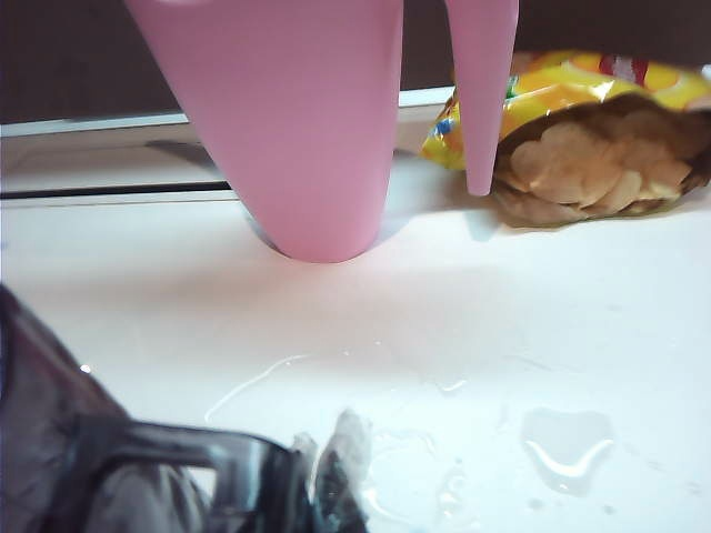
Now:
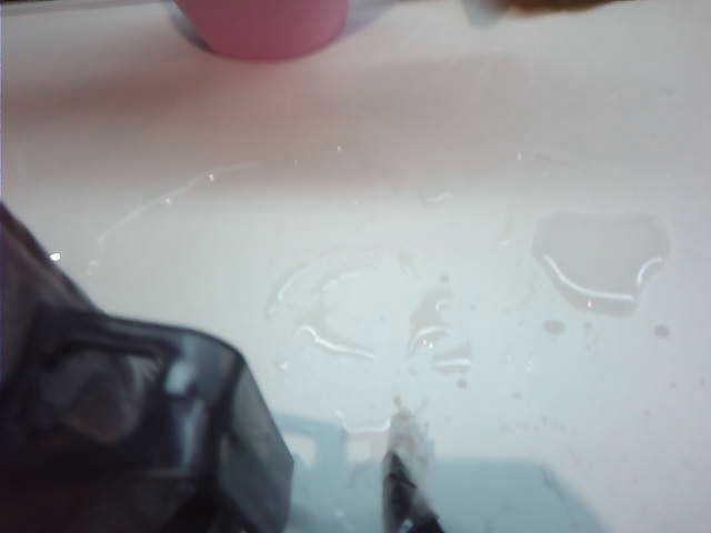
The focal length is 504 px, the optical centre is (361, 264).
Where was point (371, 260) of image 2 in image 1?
[406, 442]
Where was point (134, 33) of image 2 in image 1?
[218, 230]
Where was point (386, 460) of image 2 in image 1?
out of view
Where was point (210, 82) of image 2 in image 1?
[279, 279]
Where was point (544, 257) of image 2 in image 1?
[529, 445]
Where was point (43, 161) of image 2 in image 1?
[157, 344]
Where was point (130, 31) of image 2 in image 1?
[214, 227]
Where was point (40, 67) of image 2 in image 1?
[145, 256]
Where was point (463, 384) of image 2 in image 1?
out of view
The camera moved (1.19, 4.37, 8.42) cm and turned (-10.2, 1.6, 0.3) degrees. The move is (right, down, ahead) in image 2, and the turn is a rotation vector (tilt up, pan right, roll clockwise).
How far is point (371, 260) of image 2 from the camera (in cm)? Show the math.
In image 1: (406, 442)
Lens distortion: small
Corrected for the turn = (406, 442) rotated by (10.2, -1.6, -0.3) degrees = (391, 346)
Shift in y = 346 - 260 = 86 px
Pixels from centre = 346 - 264 = 82 px
Depth = (focal length * move down - pixels from centre * move ahead) / shift = (504 * 4.37 - 82 * 8.42) / 86 = (2202.48 - 690.44) / 86 = 1512.04 / 86 = 17.6 cm
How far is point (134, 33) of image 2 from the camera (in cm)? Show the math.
In image 1: (218, 230)
Lens distortion: small
Corrected for the turn = (218, 230) rotated by (10.2, -1.6, -0.3) degrees = (198, 138)
Shift in y = 138 - 33 = 105 px
Pixels from centre = 138 - 264 = -126 px
Depth = (focal length * move down - pixels from centre * move ahead) / shift = (504 * 4.37 - (-126) * 8.42) / 105 = (2202.48 - (-1060.92)) / 105 = 3263.4 / 105 = 31.1 cm
